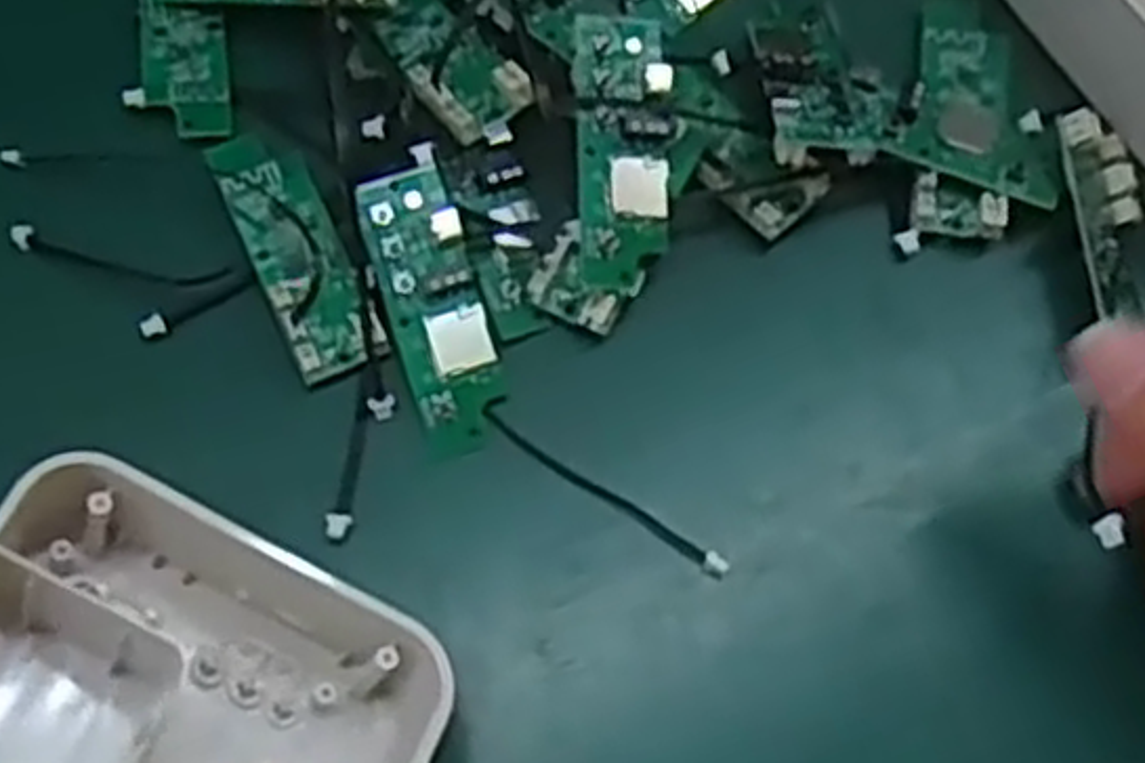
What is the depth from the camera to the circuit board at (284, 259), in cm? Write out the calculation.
Opposite edges: (245, 133), (348, 372)
Actual size across the view: about 6.6 cm
Size in pixels = sqrt((348 - 245)^2 + (372 - 133)^2) = 260 px
Focal length: about 1470 px
Depth = focal length * actual size / size in pixels = 1470 * 6.6 / 260 = 37.3 cm
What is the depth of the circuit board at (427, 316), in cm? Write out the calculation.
Opposite edges: (396, 172), (473, 446)
Actual size across the view: about 7.0 cm
Size in pixels = sqrt((473 - 396)^2 + (446 - 172)^2) = 285 px
Depth = focal length * actual size / size in pixels = 1470 * 7.0 / 285 = 36.1 cm
